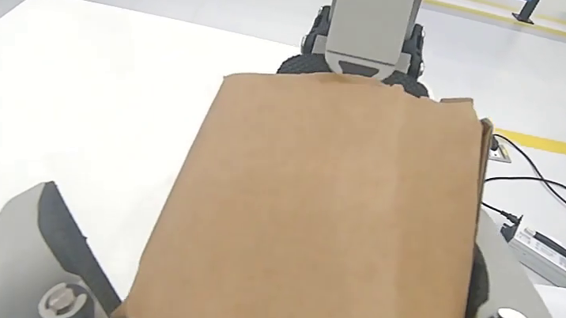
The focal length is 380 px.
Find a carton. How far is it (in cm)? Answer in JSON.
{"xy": [314, 243], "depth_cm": 8.8}
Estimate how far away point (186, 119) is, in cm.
40.0
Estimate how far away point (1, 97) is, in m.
0.365
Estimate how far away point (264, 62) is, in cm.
51.2
